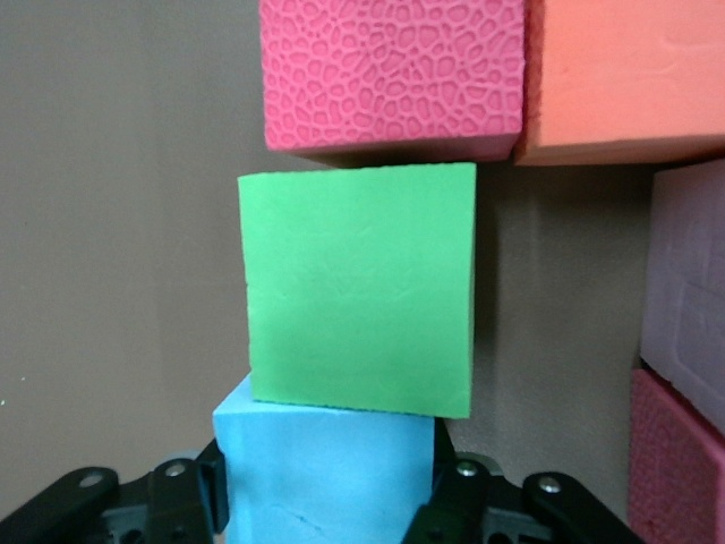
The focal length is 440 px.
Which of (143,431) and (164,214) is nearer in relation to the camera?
(164,214)

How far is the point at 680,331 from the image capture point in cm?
11.9

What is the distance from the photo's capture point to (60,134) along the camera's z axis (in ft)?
0.633

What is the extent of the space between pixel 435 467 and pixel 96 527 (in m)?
0.083

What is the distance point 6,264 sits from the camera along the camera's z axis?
213 mm

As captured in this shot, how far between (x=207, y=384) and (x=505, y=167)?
15.2 cm

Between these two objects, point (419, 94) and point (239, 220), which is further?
point (239, 220)

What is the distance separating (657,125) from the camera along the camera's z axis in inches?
3.43

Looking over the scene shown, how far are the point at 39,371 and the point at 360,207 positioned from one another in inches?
8.21

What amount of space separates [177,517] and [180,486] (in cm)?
1.8

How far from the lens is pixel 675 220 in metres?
0.122

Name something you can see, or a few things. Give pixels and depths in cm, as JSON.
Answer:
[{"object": "blue cube", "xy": [329, 472], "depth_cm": 11.8}]

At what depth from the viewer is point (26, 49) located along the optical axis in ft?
0.623

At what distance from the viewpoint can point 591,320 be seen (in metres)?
0.151

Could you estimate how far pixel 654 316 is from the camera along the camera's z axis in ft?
0.450

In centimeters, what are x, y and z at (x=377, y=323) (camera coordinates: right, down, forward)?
(0.3, 1.2, 10.9)

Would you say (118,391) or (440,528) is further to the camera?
(118,391)

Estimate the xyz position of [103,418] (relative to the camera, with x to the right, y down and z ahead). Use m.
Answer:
(-0.128, 0.069, 0.213)
